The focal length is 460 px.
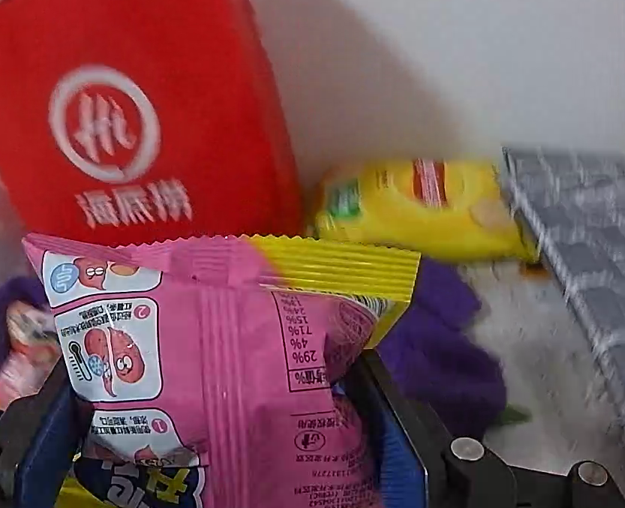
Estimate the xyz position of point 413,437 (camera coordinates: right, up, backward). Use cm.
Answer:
(1.9, -3.3, -7.9)

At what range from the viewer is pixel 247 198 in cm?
31.1

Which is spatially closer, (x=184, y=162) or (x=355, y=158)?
(x=184, y=162)

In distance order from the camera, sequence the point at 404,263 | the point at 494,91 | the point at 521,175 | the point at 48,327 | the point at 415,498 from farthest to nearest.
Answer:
the point at 494,91
the point at 521,175
the point at 48,327
the point at 404,263
the point at 415,498

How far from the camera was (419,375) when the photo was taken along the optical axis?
22.2cm

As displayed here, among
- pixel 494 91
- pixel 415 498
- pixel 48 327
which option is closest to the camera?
pixel 415 498

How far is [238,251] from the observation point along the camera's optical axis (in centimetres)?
10.6

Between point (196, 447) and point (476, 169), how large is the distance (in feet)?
1.17

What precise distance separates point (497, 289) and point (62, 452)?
1.003ft

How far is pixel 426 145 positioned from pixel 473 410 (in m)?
0.28

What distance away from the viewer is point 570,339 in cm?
27.1

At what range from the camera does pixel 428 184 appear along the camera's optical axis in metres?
0.37

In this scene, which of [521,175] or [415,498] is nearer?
[415,498]

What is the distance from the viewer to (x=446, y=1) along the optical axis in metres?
0.35

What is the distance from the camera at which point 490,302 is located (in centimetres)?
31.1

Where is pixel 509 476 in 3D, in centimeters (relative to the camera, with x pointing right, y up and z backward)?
(3.7, -3.9, -7.0)

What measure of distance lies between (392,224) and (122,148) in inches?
7.91

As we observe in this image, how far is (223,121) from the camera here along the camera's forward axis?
0.915ft

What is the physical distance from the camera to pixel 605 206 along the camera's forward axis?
0.34m

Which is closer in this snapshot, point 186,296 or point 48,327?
point 186,296

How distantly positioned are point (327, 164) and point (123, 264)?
357 millimetres

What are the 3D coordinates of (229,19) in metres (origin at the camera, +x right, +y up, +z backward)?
(-0.044, 0.135, -0.239)

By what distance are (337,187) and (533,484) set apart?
0.31 meters
